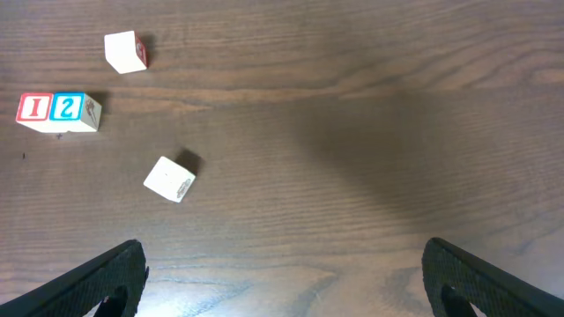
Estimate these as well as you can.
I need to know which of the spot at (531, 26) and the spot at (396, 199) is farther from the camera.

the spot at (531, 26)

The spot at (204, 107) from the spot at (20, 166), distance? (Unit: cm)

19.4 cm

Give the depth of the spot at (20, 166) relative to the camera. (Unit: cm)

28.8 cm

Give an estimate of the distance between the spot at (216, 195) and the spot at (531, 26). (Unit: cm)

42.2 cm

